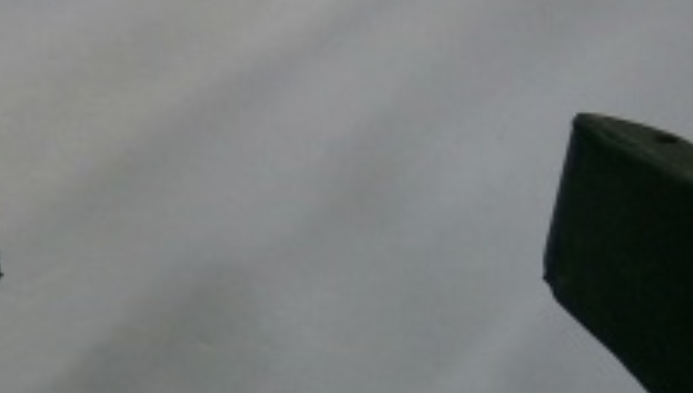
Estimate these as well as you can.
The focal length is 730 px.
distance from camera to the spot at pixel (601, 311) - 100 mm.
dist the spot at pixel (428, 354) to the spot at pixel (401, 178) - 39 mm.
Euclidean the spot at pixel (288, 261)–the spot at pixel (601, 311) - 68 mm.
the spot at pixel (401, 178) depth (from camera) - 164 mm.
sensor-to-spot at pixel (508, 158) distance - 171 mm.
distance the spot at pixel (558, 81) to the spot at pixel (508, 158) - 26 mm.
